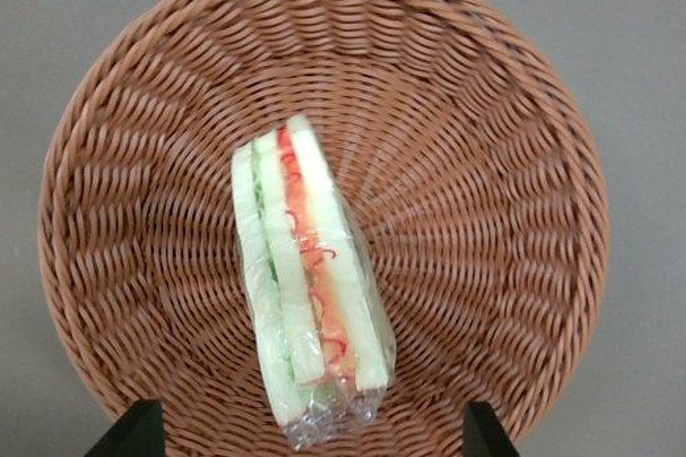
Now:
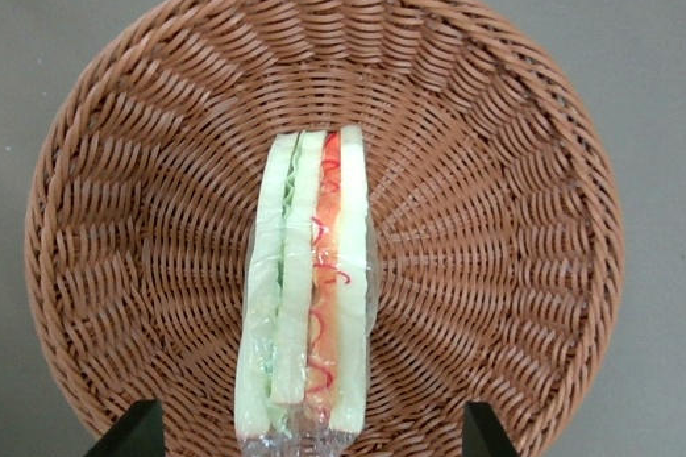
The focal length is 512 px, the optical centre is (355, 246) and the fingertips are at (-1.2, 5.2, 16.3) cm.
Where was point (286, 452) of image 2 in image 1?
[324, 425]
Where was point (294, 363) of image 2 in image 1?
[304, 343]
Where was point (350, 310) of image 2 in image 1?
[344, 279]
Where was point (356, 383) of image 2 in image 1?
[368, 342]
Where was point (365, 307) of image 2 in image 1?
[356, 273]
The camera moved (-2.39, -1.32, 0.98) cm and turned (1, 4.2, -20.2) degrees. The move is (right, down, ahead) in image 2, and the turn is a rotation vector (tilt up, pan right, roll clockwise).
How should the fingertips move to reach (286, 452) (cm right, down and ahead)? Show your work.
Same point in image 1: (324, 425)
Lens distortion: small
With the camera's turn undone = (324, 425) rotated by (-1, -4.2, 20.2) degrees = (224, 408)
Shift in x = 224 − 286 = -62 px
Pixels from centre = 224 − 355 = -131 px
Depth = (focal length × move right − pixels from centre × move ahead) / shift = (512 × (-2.39) − (-131) × 0.98) / (-62) = (-1223.68 − (-128.38)) / (-62) = -1095.3 / (-62) = 17.7 cm
Right of the camera = (x − centre x) × depth / focal length = (286 − 355) × 17.7 / 512 = -2.4 cm
Down from the camera = (y − centre y) × depth / focal length = (452 − 246) × 17.7 / 512 = 7.1 cm
Offset = (right, down, depth) − fingertips = (-2.4, 7.1, 17.7) − (-1.2, 5.2, 16.3) = (-1.2, 1.9, 1.4) cm
Is that point where the fingertips would close? no
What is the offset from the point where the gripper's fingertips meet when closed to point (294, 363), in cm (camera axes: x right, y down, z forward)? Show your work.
Same point in image 1: (304, 343)
Lens distortion: small
With the camera's turn undone = (304, 343) rotated by (-1, -4.2, 20.2) degrees = (234, 323)
Shift in x = 234 − 294 = -60 px
Pixels from centre = 234 − 355 = -121 px
Depth = (focal length × move right − pixels from centre × move ahead) / shift = (512 × (-2.39) − (-121) × 0.98) / (-60) = (-1223.68 − (-118.58)) / (-60) = -1105.1 / (-60) = 18.4 cm
Right of the camera = (x − centre x) × depth / focal length = (294 − 355) × 18.4 / 512 = -2.2 cm
Down from the camera = (y − centre y) × depth / focal length = (363 − 246) × 18.4 / 512 = 4.2 cm
Offset = (right, down, depth) − fingertips = (-2.2, 4.2, 18.4) − (-1.2, 5.2, 16.3) = (-1.0, -1.0, 2.1) cm
Is that point where the fingertips would close? no
